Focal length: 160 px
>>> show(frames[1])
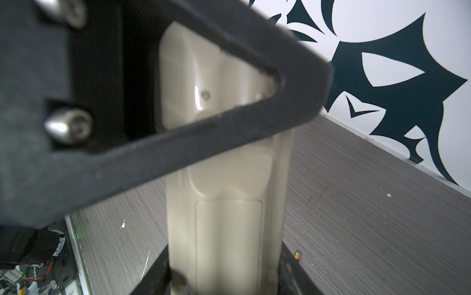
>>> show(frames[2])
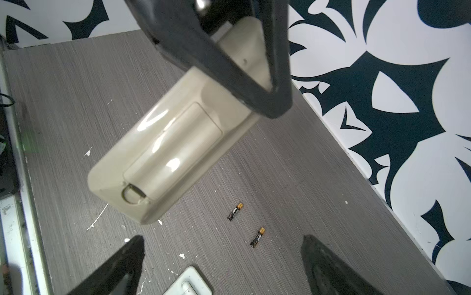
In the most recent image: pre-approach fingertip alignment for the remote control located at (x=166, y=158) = 3.2 cm left, 4.1 cm up
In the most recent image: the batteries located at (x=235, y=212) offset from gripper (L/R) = 2.7 cm right
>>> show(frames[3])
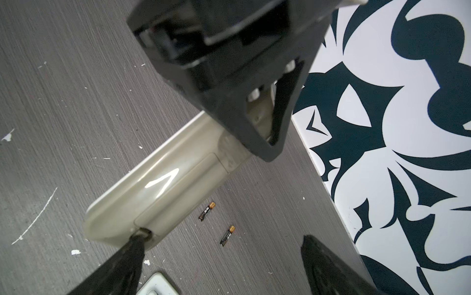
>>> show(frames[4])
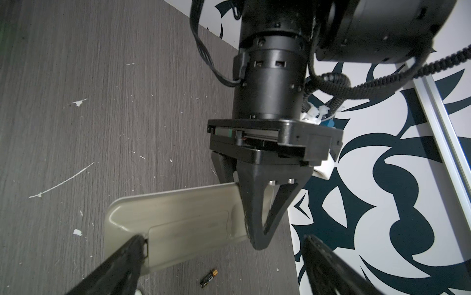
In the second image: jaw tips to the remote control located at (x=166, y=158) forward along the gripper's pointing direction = 2.0 cm
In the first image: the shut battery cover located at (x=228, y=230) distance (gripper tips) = 4.1 cm
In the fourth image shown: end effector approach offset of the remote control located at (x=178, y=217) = 1.6 cm
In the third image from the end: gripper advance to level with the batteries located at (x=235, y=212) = 20.1 cm
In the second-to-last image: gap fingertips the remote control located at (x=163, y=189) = 4.4 cm
